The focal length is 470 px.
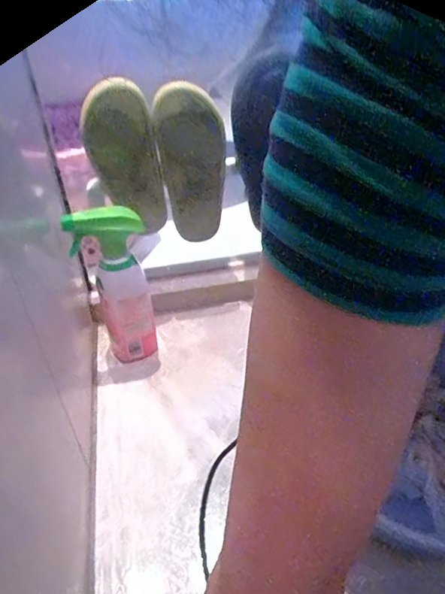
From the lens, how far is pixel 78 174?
0.671 metres

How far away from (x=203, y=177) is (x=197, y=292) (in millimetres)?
182

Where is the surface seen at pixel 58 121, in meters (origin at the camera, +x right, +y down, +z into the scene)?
(-0.204, -0.218, 0.586)

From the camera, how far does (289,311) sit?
0.235 meters

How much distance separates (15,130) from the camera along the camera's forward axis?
1.860 feet

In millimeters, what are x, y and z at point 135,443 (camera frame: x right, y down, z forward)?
(-106, 179, 577)

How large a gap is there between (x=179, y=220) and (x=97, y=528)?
0.406m

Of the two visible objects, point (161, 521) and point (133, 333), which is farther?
point (133, 333)

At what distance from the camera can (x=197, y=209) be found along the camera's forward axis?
2.195 ft

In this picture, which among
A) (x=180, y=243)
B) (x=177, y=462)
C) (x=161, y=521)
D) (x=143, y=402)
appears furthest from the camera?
(x=180, y=243)

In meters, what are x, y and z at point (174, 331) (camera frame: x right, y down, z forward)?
(-0.072, 0.052, 0.711)

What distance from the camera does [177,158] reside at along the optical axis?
0.628m

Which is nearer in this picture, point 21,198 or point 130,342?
point 21,198

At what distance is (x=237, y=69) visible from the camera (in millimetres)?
611

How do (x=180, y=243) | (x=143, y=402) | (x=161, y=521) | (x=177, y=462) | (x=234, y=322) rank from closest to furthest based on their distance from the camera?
(x=161, y=521), (x=177, y=462), (x=143, y=402), (x=234, y=322), (x=180, y=243)

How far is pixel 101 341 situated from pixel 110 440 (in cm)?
16.4

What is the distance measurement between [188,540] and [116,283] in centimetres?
30.4

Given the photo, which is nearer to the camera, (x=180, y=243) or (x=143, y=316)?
(x=143, y=316)

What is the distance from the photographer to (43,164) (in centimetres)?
64.9

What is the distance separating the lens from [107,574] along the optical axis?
46.0cm

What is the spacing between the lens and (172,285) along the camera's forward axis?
728 mm

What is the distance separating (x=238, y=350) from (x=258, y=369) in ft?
1.412

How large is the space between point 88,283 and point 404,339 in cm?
58.4
